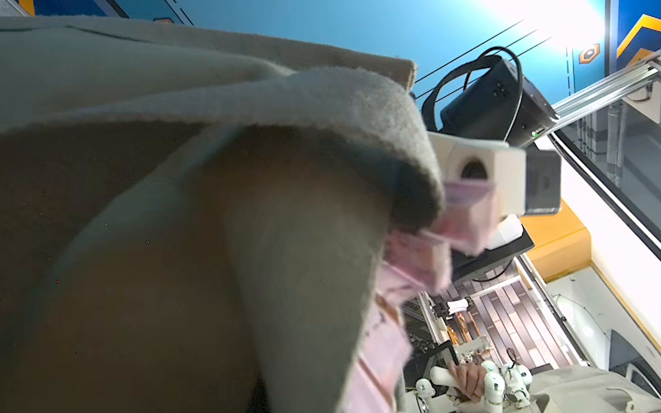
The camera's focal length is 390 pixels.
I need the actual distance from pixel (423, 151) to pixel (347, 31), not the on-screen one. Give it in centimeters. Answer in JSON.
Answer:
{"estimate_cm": 64.3}
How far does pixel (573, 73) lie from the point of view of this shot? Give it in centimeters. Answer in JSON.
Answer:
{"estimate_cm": 82.9}
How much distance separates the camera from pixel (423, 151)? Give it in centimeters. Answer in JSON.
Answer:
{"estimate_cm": 8.3}
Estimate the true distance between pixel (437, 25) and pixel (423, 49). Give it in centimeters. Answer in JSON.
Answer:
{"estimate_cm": 4.7}
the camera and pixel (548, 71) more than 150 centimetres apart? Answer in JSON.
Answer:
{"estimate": false}
